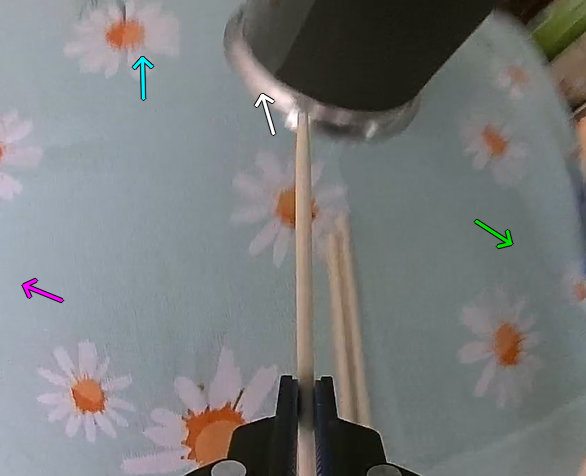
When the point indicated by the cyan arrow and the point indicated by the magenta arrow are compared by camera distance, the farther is the point indicated by the cyan arrow.
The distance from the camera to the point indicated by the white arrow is 20.9 cm.
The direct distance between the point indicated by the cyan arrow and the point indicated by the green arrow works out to 22.8 cm.
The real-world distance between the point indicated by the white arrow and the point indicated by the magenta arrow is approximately 14.1 cm.
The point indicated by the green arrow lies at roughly 23.3 cm from the camera.
